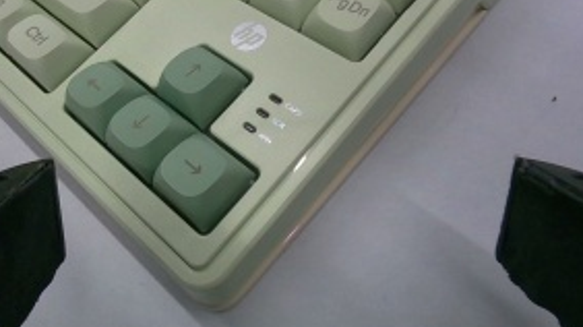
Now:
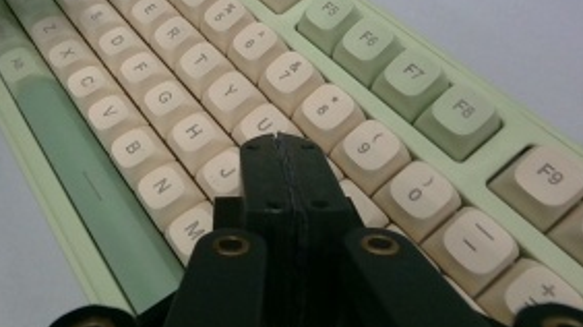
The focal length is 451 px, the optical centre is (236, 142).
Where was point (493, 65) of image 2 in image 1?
out of view
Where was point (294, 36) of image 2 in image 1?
out of view
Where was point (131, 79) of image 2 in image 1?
out of view
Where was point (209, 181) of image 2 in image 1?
out of view
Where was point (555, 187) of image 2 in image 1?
out of view
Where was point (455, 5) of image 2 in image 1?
out of view
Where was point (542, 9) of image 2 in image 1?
out of view
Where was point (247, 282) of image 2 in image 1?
on the gripper
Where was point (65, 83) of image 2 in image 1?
out of view
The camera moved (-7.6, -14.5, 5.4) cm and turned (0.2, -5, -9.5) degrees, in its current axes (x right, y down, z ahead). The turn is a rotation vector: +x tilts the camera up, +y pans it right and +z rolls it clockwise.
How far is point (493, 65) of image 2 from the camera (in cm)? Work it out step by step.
Match in image 1: out of view, so can't triangulate
Estimated depth ~ 18.2 cm
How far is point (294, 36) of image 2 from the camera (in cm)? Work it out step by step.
Match in image 1: out of view, so can't triangulate
Estimated depth ~ 16.8 cm
